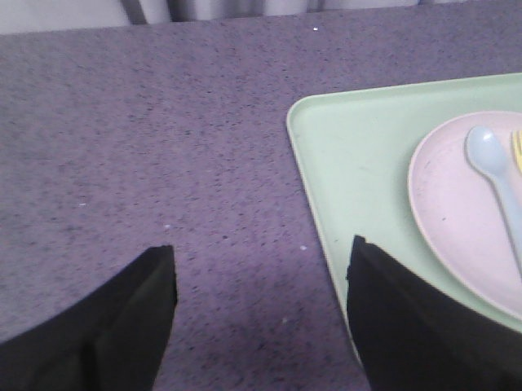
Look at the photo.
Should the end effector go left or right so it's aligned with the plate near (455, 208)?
Right.

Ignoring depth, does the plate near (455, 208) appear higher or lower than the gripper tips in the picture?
Higher.

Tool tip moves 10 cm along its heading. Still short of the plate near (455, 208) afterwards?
Yes.

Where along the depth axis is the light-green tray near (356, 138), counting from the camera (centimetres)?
37.9 cm.

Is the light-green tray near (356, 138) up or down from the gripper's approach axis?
Down.

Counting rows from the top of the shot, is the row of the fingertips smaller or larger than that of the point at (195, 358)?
Smaller.

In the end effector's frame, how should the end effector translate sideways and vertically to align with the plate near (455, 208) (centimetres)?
16.7 cm right; 7.1 cm down.

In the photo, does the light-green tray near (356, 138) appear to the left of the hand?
No.

